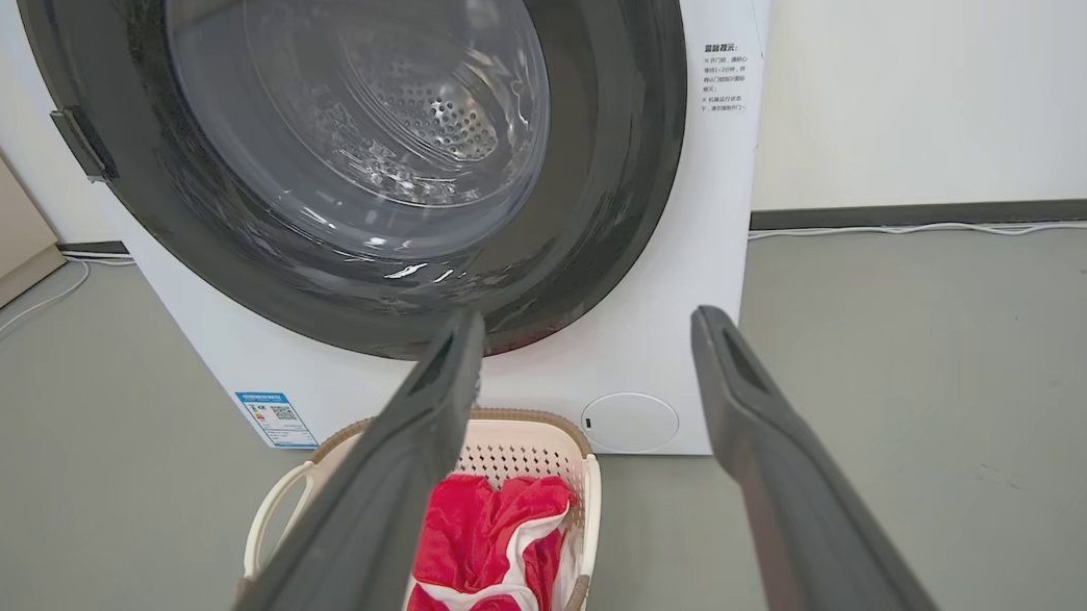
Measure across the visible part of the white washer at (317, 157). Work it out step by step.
Actual size ≈ 56.6 cm
Edge pixels: (78, 157), (753, 157)
Size in the image = 753 − 78 = 675 px
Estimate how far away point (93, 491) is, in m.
0.71
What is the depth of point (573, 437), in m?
0.52
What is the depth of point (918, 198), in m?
1.00
